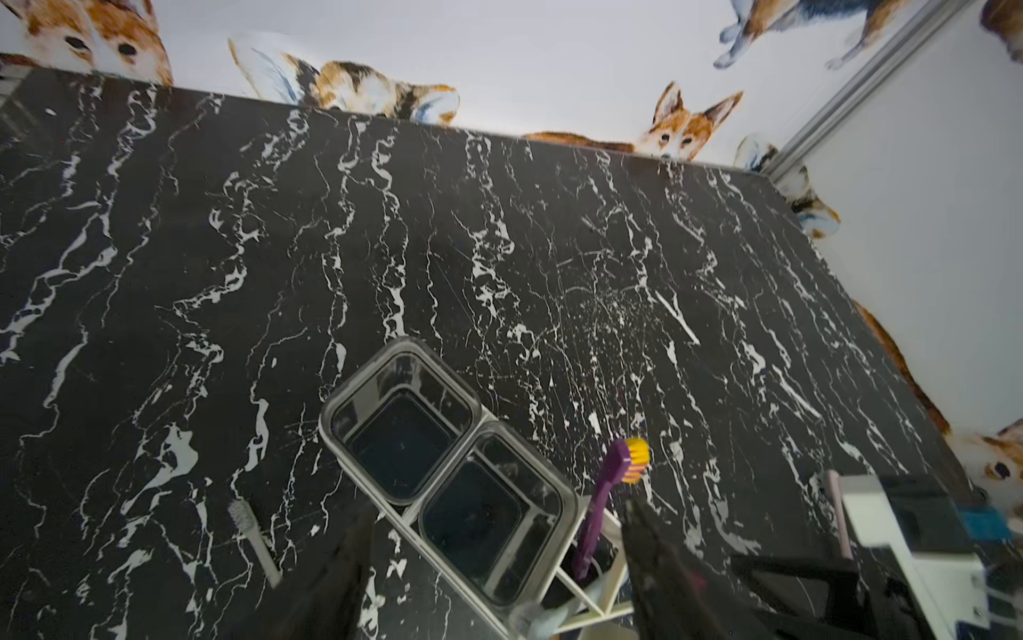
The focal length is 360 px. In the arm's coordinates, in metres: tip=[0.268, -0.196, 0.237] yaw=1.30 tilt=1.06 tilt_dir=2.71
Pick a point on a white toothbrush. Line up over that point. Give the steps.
White toothbrush: at (240, 510)
Where the gripper would land: (436, 537)
Gap right in the picture ≈ -0.127 m
Gap up in the picture ≈ 0.017 m
Picture right, in the arm's axes = (cos(yaw), sin(yaw)) = (cos(1.30), sin(1.30)) = (0.267, 0.964)
Picture up, in the arm's axes = (-sin(yaw), cos(yaw)) = (-0.964, 0.267)
Move = gap right × picture right + gap up × picture up = -0.127 × (0.267, 0.964) + 0.017 × (-0.964, 0.267) = (-0.050, -0.118) m
Target = tip + move = (0.268, -0.196) + (-0.050, -0.118) = (0.218, -0.314) m
Distance to move = √((-0.050)² + (-0.118)²) = 0.128 m
Already lined up (within 0.02 m)? 0.128 ≥ 0.02, so no
